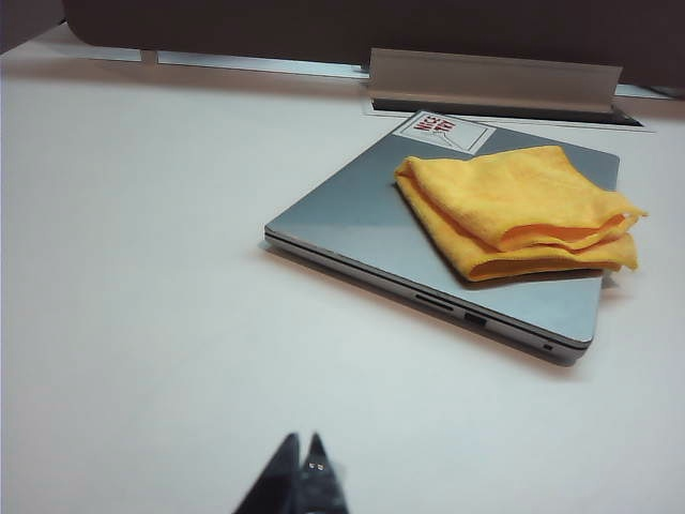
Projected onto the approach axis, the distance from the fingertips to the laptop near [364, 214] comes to 28.2 cm.
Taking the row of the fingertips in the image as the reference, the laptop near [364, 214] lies above it.
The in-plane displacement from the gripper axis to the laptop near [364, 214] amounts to 1.6 cm right and 7.4 cm down.
